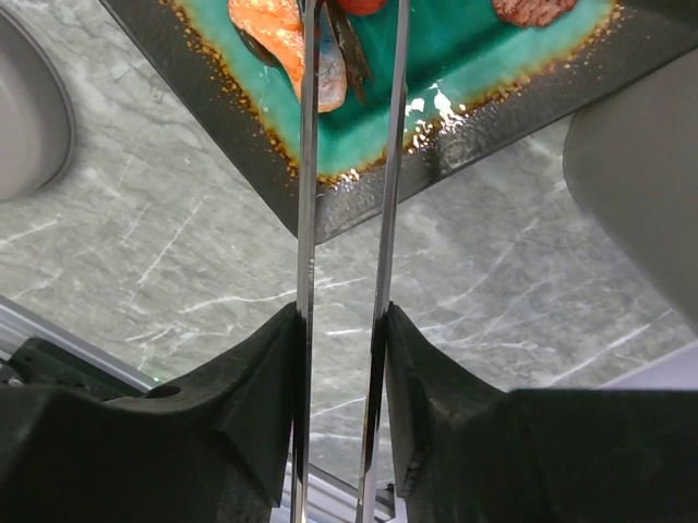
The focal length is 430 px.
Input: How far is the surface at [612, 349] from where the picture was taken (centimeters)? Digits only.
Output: 31.7
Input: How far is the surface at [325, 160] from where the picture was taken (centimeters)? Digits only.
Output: 21.7
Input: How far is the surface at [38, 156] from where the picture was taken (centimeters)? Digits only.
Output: 21.3
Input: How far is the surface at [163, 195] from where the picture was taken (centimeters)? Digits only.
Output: 24.7
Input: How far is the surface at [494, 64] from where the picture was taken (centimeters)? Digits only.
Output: 19.1
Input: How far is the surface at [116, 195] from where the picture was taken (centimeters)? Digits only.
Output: 24.7
